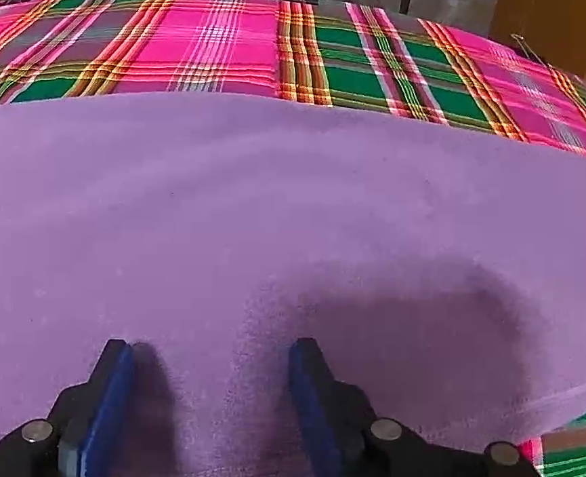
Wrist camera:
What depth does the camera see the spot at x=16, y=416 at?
Approximately 0.098 m
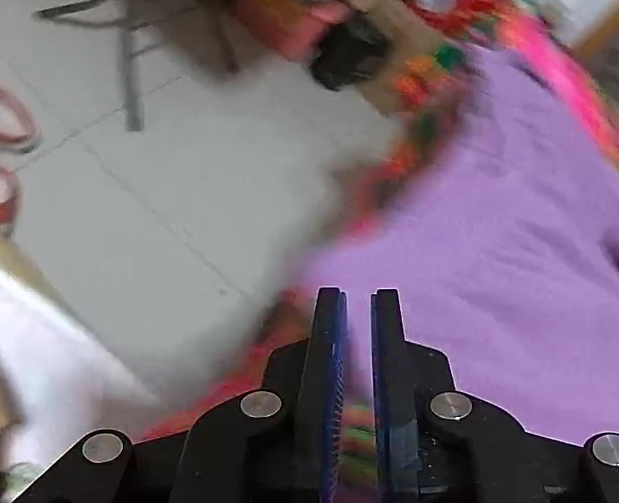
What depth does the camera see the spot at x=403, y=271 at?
Approximately 0.182 m
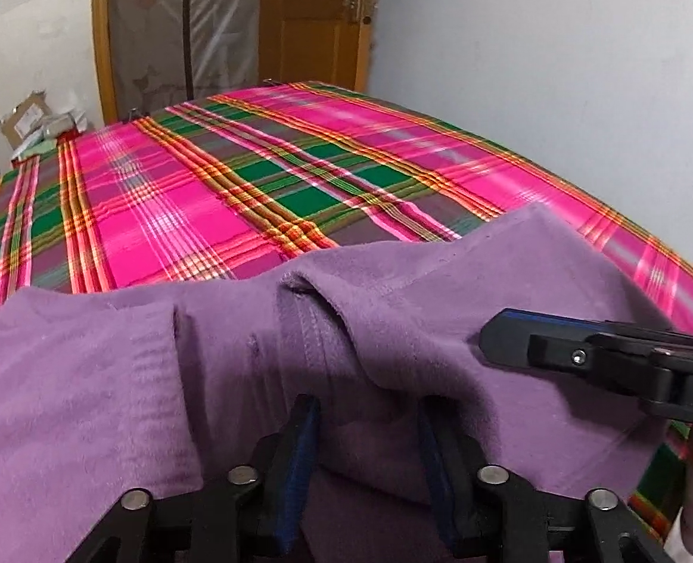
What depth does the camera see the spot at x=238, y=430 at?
Approximately 0.111 m
